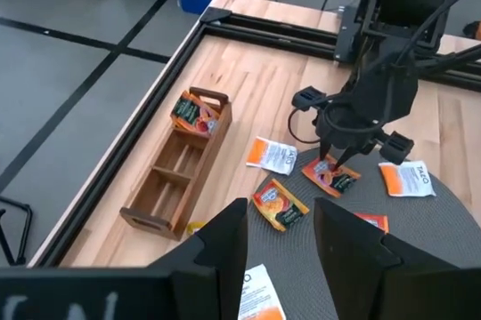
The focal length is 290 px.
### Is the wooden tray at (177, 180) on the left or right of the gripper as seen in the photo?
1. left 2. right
1.

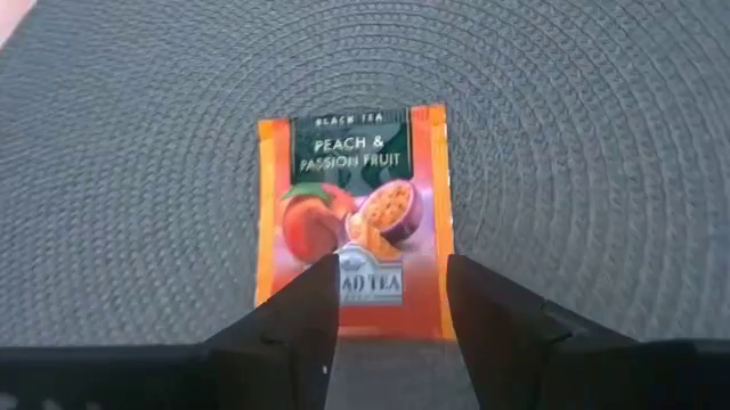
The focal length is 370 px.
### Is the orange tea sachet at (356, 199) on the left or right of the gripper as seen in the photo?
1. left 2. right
1.

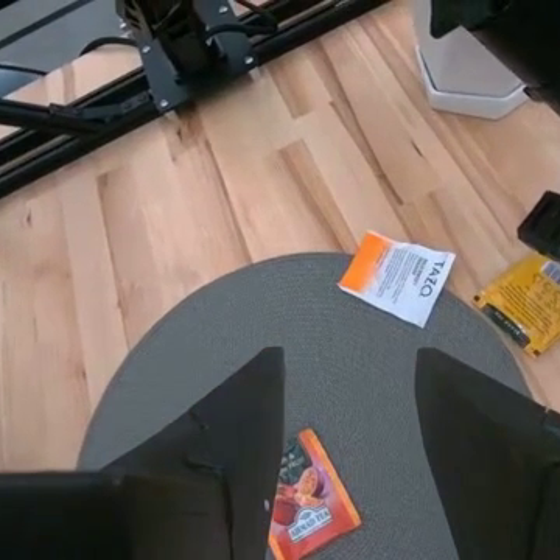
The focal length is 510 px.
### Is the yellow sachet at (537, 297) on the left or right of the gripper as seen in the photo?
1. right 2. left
1.

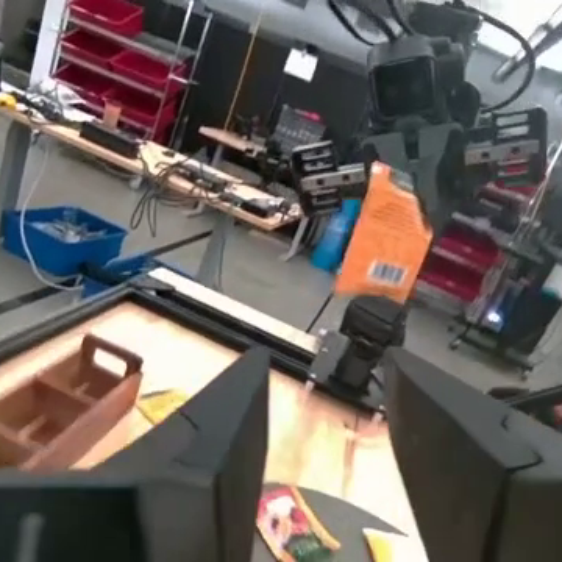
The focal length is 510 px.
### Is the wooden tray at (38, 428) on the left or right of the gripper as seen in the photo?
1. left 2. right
1.

